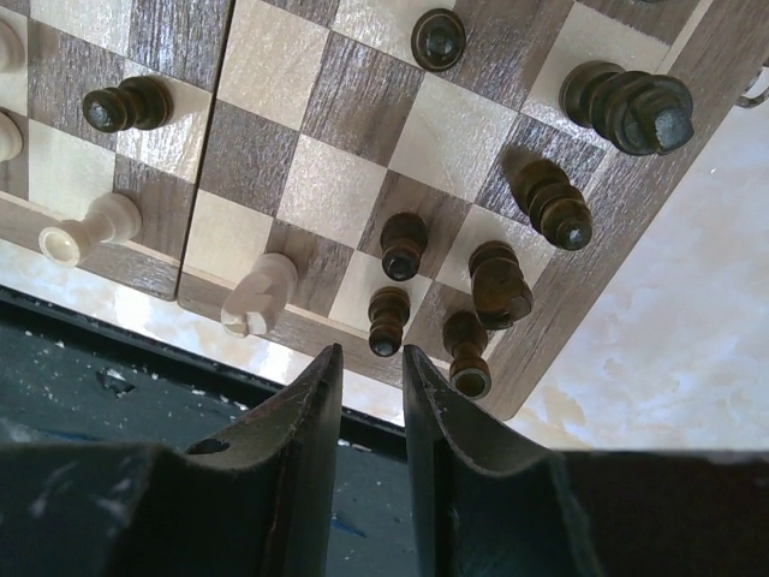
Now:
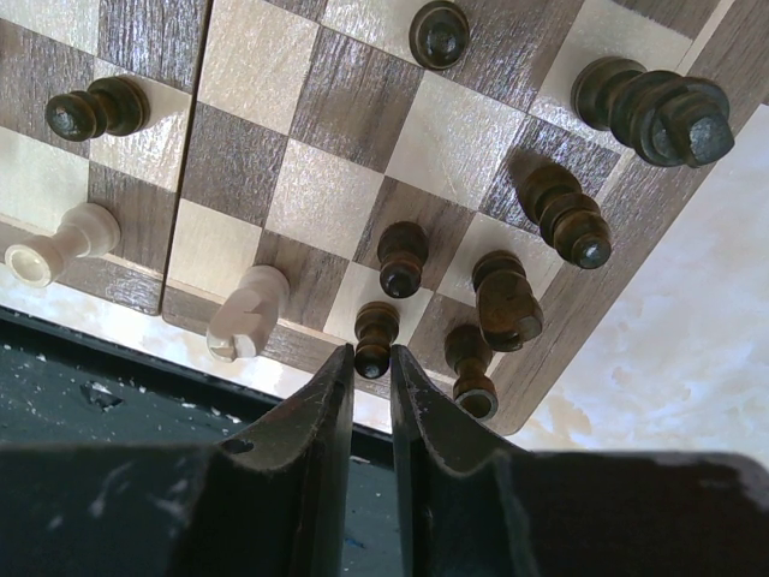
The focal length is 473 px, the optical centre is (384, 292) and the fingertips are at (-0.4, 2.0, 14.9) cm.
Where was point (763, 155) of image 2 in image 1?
[742, 155]
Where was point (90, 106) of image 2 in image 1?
[122, 101]
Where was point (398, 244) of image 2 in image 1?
[399, 232]
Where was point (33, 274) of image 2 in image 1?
[63, 255]
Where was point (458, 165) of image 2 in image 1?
[455, 160]
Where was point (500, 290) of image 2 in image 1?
[494, 274]
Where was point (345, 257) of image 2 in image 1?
[350, 246]
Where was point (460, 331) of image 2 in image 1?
[457, 317]
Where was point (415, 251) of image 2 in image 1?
[415, 238]
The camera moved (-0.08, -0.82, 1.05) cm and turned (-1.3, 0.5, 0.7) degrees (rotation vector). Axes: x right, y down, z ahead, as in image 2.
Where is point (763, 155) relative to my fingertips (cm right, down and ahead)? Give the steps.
Same point in image 1: (742, 155)
Lens distortion: small
With the camera's turn undone = (742, 155) rotated by (1.3, -0.5, -0.7) degrees = (736, 140)
Shift in x = 736 - 763 = -27 px
Pixels from centre = 736 - 384 = 352 px
Depth = (focal length × move right - pixels from centre × move ahead) / shift = (473 × (-0.08) - 352 × 1.05) / (-27) = (-37.84 - 369.6) / (-27) = -407.44 / (-27) = 15.1 cm
Right of the camera ≈ 12.3 cm
Down from the camera ≈ -4.4 cm
From the fingertips = (right, down, depth) - fingertips = (12.3, -4.4, 15.1) - (-0.4, 2.0, 14.9) = (12.7, -6.4, 0.2) cm
Between the fingers? no
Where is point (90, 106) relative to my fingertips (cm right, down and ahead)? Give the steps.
Same point in image 1: (122, 101)
Lens distortion: small
With the camera's turn undone = (122, 101) rotated by (1.3, -0.5, -0.7) degrees = (112, 91)
Shift in x = 112 - 90 = 22 px
Pixels from centre = 112 - 384 = -272 px
Depth = (focal length × move right - pixels from centre × move ahead) / shift = (473 × (-0.08) - (-272) × 1.05) / 22 = (-37.84 - (-285.6)) / 22 = 247.76 / 22 = 11.3 cm
Right of the camera = (x - centre x) × depth / focal length = (90 - 384) × 11.3 / 473 = -7.0 cm
Down from the camera = (y - centre y) × depth / focal length = (106 - 292) × 11.3 / 473 = -4.4 cm
From the fingertips = (right, down, depth) - fingertips = (-7.0, -4.4, 11.3) - (-0.4, 2.0, 14.9) = (-6.6, -6.4, -3.6) cm
Between the fingers? no
